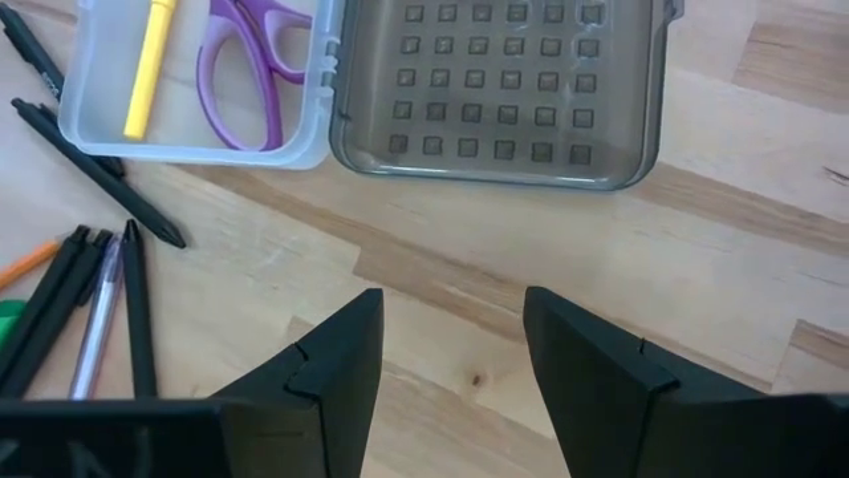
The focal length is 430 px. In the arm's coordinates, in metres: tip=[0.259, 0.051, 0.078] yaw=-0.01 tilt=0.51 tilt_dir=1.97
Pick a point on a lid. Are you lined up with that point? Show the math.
Lid: pixel (496, 90)
Going straight down, the gripper lands at: (491, 301)
Error right in the image ≈ 0.005 m
Error up in the image ≈ 0.099 m
Image right, in the arm's axes = (cos(yaw), sin(yaw)) = (cos(-0.01), sin(-0.01)) = (1.000, -0.010)
Image up, in the arm's axes = (-sin(yaw), cos(yaw)) = (0.010, 1.000)
Move = error right * image right + error up * image up = 0.005 * (1.000, -0.010) + 0.099 * (0.010, 1.000) = (0.006, 0.099) m
Goal = tip + move = (0.259, 0.051) + (0.006, 0.099) = (0.265, 0.150) m
Distance to move = sqrt(0.006^2 + 0.099^2) = 0.099 m
Lined up (within 0.02 m)? 0.099 >= 0.02, so no
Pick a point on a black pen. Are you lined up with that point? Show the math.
Black pen: pixel (116, 187)
Going straight down, the gripper lands at: (491, 301)
Error right in the image ≈ -0.201 m
Error up in the image ≈ 0.060 m
Image right, in the arm's axes = (cos(yaw), sin(yaw)) = (cos(-0.01), sin(-0.01)) = (1.000, -0.010)
Image up, in the arm's axes = (-sin(yaw), cos(yaw)) = (0.010, 1.000)
Move = error right * image right + error up * image up = -0.201 * (1.000, -0.010) + 0.060 * (0.010, 1.000) = (-0.200, 0.062) m
Goal = tip + move = (0.259, 0.051) + (-0.200, 0.062) = (0.059, 0.113) m
Distance to move = sqrt((-0.200)^2 + 0.062^2) = 0.209 m
Lined up (within 0.02 m)? 0.209 >= 0.02, so no
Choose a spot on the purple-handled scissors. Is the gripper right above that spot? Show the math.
Purple-handled scissors: pixel (252, 19)
Going straight down, the gripper lands at: (491, 301)
Error right in the image ≈ -0.119 m
Error up in the image ≈ 0.145 m
Image right, in the arm's axes = (cos(yaw), sin(yaw)) = (cos(-0.01), sin(-0.01)) = (1.000, -0.010)
Image up, in the arm's axes = (-sin(yaw), cos(yaw)) = (0.010, 1.000)
Move = error right * image right + error up * image up = -0.119 * (1.000, -0.010) + 0.145 * (0.010, 1.000) = (-0.118, 0.146) m
Goal = tip + move = (0.259, 0.051) + (-0.118, 0.146) = (0.141, 0.197) m
Distance to move = sqrt((-0.118)^2 + 0.146^2) = 0.188 m
Lined up (within 0.02 m)? 0.188 >= 0.02, so no
